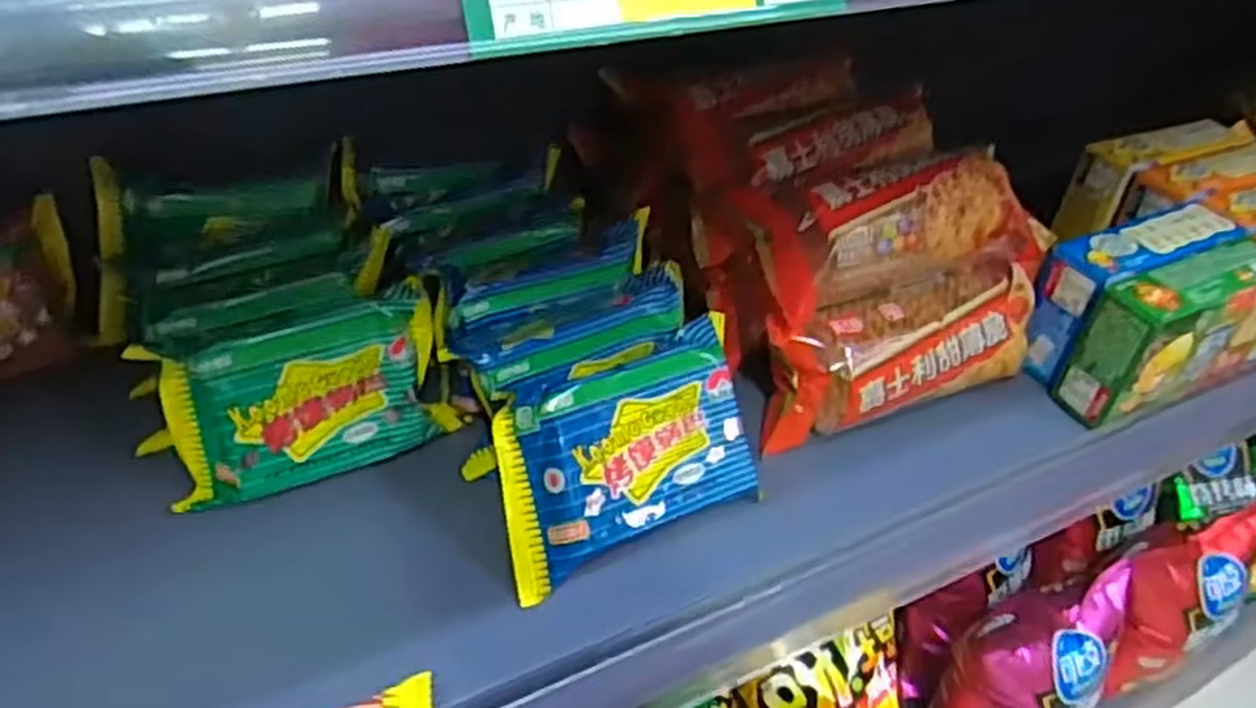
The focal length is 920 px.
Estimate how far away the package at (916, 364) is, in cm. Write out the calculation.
Opposite edges: (772, 390), (1028, 322)
Real span ≈ 16.0 cm
Span in the image = sqrt((1028 - 772)^2 + (390 - 322)^2) = 265 px
Distance = focal length * real span / span in the image = 920 * 16.0 / 265 = 55.5 cm
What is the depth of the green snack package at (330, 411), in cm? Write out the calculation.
Opposite edges: (171, 505), (464, 415)
Real span ≈ 16.1 cm
Span in the image = sqrt((464 - 171)^2 + (505 - 415)^2) = 307 px
Distance = focal length * real span / span in the image = 920 * 16.1 / 307 = 48.2 cm
